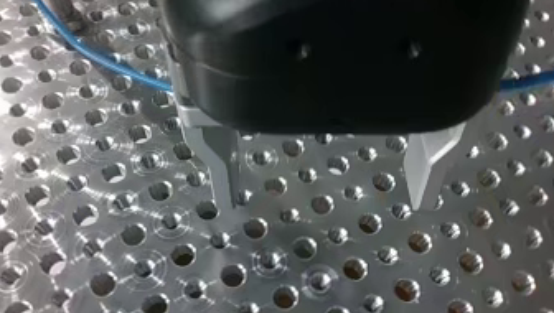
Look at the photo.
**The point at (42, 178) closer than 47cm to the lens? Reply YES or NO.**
YES

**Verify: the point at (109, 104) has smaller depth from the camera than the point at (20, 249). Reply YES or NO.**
NO

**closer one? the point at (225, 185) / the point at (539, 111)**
point at (225, 185)

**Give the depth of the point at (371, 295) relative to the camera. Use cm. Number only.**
18.0

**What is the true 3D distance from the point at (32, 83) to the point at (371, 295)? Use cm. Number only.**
16.7

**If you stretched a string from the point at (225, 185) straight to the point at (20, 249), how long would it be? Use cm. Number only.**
8.0

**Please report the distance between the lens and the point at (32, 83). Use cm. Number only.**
21.9

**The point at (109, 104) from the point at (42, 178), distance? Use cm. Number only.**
4.2

